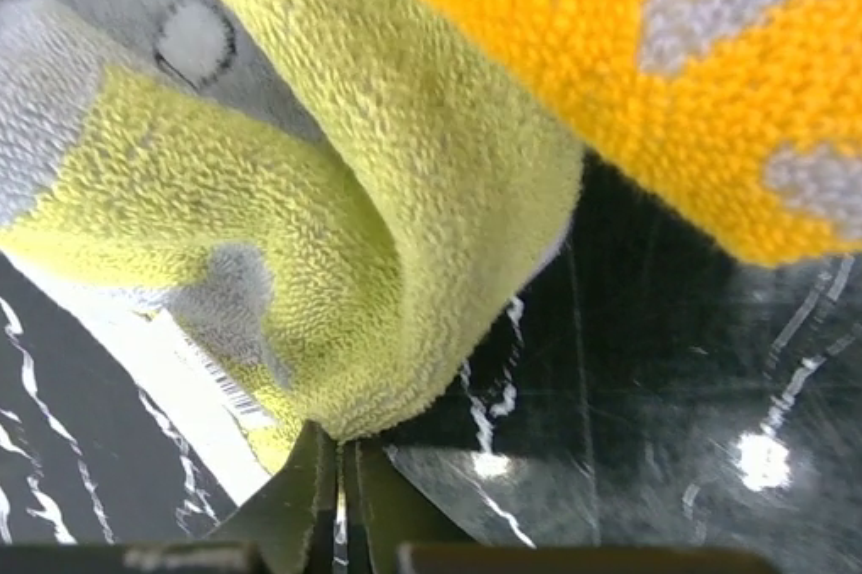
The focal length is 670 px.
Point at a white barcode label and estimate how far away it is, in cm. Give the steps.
Position in the image: (249, 413)
Endpoints: (154, 320), (261, 425)
Size in the image = √((261 − 154)² + (425 − 320)²) = 150 px
True size ≈ 3.1 cm
Distance = focal length × true size / size in the image = 670 × 3.1 / 150 = 13.8 cm
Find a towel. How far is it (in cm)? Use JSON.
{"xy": [712, 58], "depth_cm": 5.5}
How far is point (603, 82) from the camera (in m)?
0.06
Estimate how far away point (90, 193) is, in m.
0.10
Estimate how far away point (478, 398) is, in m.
0.14
